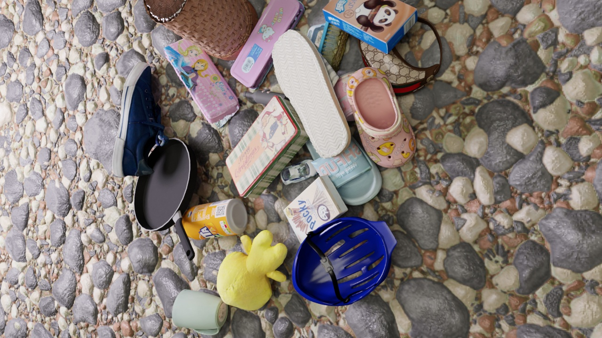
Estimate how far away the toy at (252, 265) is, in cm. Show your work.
Edge pixels: (260, 231), (260, 308)
Physical size ≈ 16.3 cm
Size in the image = 308 - 231 = 77 px
Focal length ≈ 430 px
Depth = focal length · physical size / size in the image = 430 · 16.3 / 77 = 91.0 cm
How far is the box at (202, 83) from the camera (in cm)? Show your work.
Edge pixels: (176, 41), (228, 120)
Physical size ≈ 22.2 cm
Size in the image = √((228 - 176)² + (120 - 41)²) = 95 px
Depth = focal length · physical size / size in the image = 430 · 22.2 / 95 = 100.5 cm
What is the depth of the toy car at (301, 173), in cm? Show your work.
Edge pixels: (281, 179), (313, 166)
Physical size ≈ 7.3 cm
Size in the image = √((313 - 281)² + (179 - 166)²) = 35 px
Depth = focal length · physical size / size in the image = 430 · 7.3 / 35 = 89.7 cm
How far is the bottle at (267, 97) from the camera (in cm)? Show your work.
Edge pixels: (243, 96), (288, 99)
Physical size ≈ 9.8 cm
Size in the image = √((288 - 243)² + (99 - 96)²) = 45 px
Depth = focal length · physical size / size in the image = 430 · 9.8 / 45 = 93.6 cm
